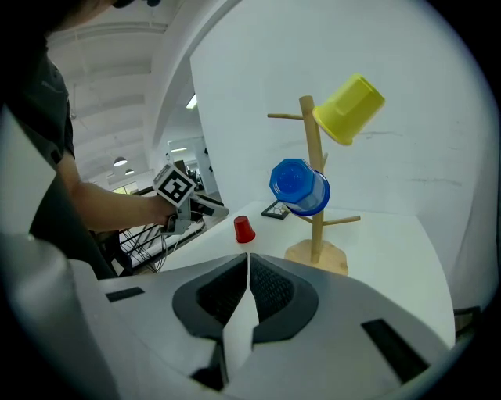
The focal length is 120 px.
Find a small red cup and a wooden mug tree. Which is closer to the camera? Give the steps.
Small red cup: at (244, 229), depth ≈ 38.4 cm
Wooden mug tree: at (315, 241), depth ≈ 21.6 cm
Depths: 21.6 < 38.4
Closer: wooden mug tree
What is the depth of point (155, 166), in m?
3.32
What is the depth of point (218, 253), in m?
0.36
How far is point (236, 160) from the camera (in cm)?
72.9
